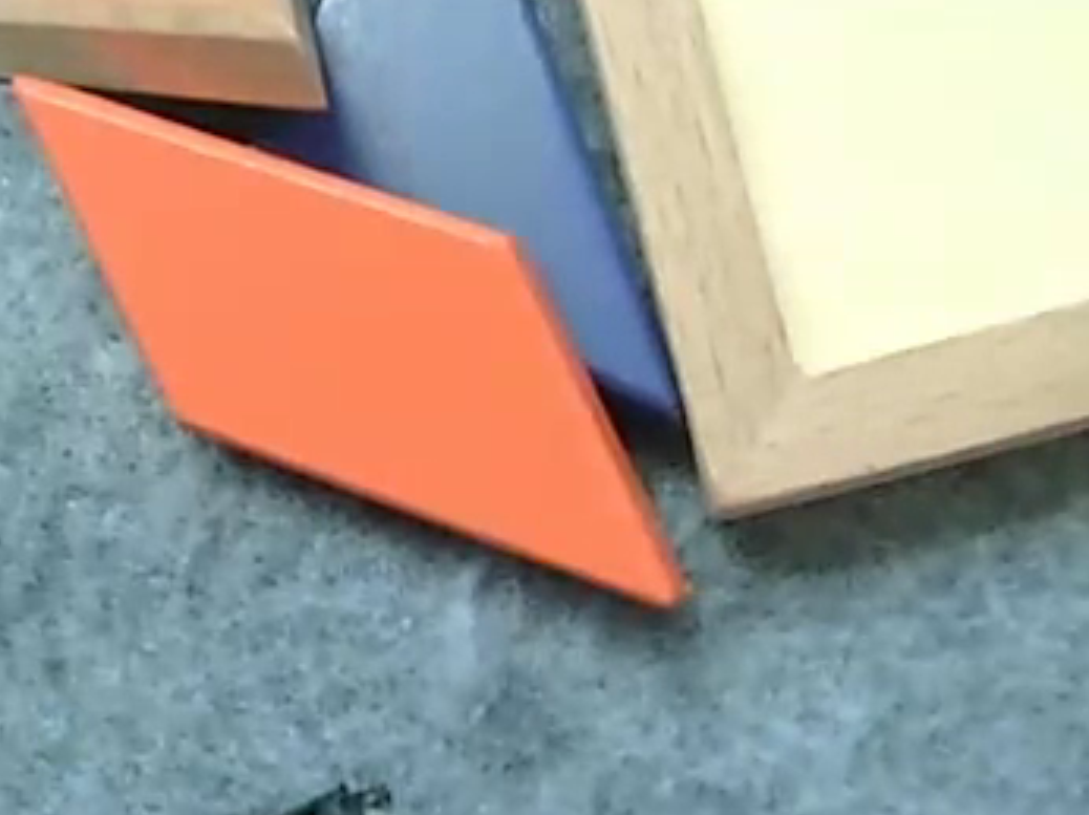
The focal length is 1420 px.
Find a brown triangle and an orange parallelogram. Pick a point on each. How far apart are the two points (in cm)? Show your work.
Brown triangle: at (184, 7), depth ≈ 12.4 cm
Orange parallelogram: at (366, 338), depth ≈ 11.9 cm
Offset across the image ≈ 3.4 cm
Depth offset = 12.4 - 11.9 = 0.5 cm
Total distance = √(offset across the image² + depth offset²) = √(3.4² + 0.5²) = 3.4 cm
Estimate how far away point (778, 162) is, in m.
0.125
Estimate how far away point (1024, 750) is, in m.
0.122
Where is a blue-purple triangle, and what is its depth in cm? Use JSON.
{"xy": [451, 118], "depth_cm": 12.6}
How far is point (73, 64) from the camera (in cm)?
13.0
